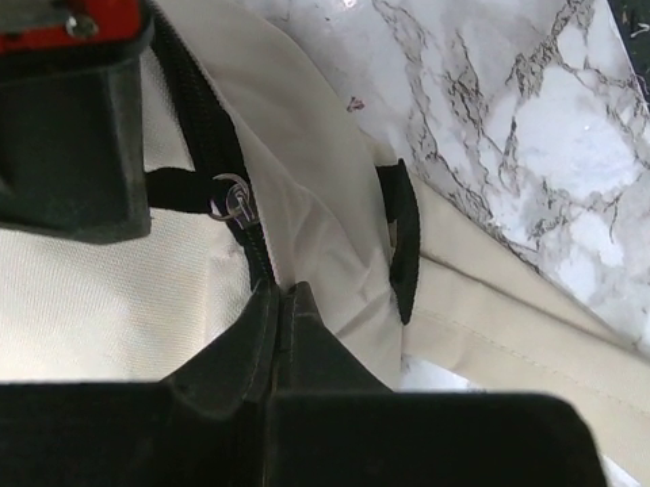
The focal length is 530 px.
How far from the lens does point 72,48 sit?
0.068 m

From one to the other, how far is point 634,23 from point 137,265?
207 mm

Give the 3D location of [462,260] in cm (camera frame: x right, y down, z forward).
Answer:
(6.5, 0.8, 25.2)

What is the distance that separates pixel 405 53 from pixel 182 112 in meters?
0.122

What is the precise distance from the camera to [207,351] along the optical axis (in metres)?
0.093

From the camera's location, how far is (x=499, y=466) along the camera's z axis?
0.104 feet

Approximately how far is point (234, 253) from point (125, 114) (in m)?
0.076

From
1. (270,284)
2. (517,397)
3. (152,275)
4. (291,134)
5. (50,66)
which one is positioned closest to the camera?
(517,397)

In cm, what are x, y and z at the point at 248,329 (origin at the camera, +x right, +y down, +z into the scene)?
(-1.5, 1.7, 10.4)

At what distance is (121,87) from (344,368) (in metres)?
0.056

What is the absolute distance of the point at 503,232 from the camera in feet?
0.797

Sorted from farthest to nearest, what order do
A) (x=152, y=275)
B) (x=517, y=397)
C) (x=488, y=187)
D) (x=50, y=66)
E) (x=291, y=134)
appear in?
(x=488, y=187) > (x=291, y=134) > (x=152, y=275) > (x=50, y=66) > (x=517, y=397)

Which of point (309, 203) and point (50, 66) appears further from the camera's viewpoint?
point (309, 203)

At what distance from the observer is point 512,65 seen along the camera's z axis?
221 millimetres

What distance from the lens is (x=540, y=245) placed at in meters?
0.240

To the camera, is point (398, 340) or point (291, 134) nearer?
point (291, 134)

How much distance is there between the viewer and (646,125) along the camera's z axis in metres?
0.215

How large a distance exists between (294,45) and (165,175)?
122 millimetres

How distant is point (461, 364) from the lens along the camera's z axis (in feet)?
0.873

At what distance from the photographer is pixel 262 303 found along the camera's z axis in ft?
0.397

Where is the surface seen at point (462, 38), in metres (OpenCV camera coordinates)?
(0.058, -0.087, 0.223)

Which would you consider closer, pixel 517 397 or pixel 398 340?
pixel 517 397

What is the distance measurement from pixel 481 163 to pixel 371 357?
99 millimetres
